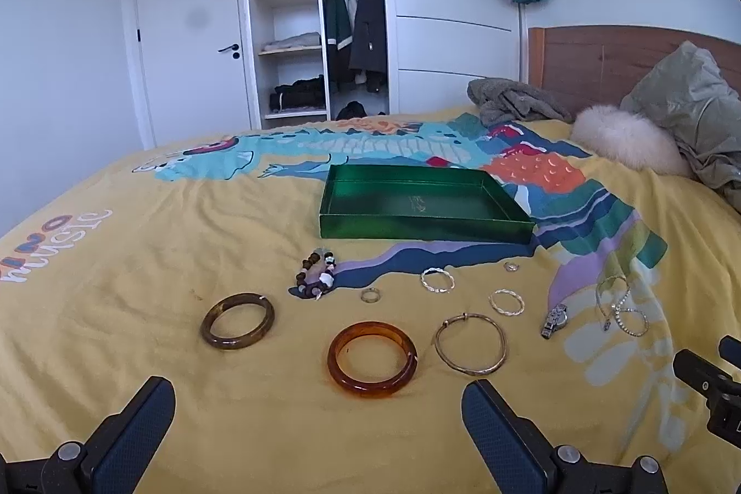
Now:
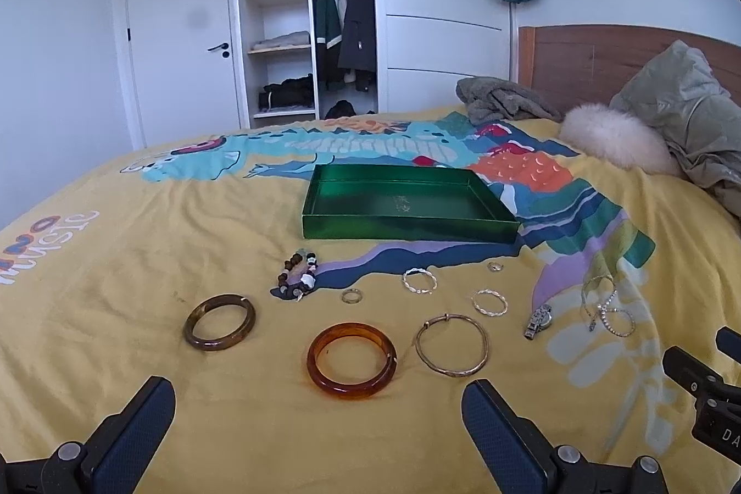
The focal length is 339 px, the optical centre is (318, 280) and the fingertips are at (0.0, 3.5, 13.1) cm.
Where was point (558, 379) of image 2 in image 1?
[575, 378]
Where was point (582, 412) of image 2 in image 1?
[599, 410]
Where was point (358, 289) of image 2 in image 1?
[377, 288]
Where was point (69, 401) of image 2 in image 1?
[83, 398]
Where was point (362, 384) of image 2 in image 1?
[383, 383]
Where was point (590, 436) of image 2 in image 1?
[606, 434]
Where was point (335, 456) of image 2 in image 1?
[358, 455]
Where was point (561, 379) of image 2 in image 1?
[577, 377]
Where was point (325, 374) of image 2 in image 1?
[347, 373]
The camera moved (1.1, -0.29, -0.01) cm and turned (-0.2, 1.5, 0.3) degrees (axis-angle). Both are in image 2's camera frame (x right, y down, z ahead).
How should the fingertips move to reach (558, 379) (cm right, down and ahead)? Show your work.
In image 1: (575, 378)
Lens distortion: too large to triangulate
Depth by eye ≈ 23.2 cm
Right of the camera ≈ 20.9 cm
Down from the camera ≈ 8.7 cm
From the fingertips = (right, down, depth) - fingertips = (20.9, 8.7, 23.2) - (0.0, 3.5, 13.1) = (20.9, 5.2, 10.1) cm
Would closing now pinch that exact spot? no
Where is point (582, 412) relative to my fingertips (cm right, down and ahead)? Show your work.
In image 1: (599, 410)
Lens distortion: too large to triangulate
Depth by eye ≈ 20.0 cm
Right of the camera ≈ 21.8 cm
Down from the camera ≈ 10.9 cm
From the fingertips = (right, down, depth) - fingertips = (21.8, 10.9, 20.0) - (0.0, 3.5, 13.1) = (21.8, 7.4, 6.9) cm
Would closing now pinch that exact spot? no
